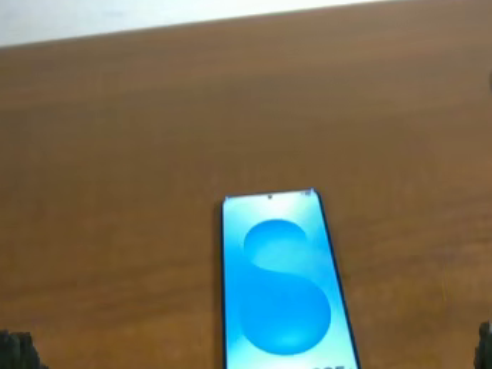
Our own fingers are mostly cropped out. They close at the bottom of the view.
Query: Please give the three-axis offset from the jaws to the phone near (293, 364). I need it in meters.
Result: 0.018 right / 0.126 down / 0.118 forward
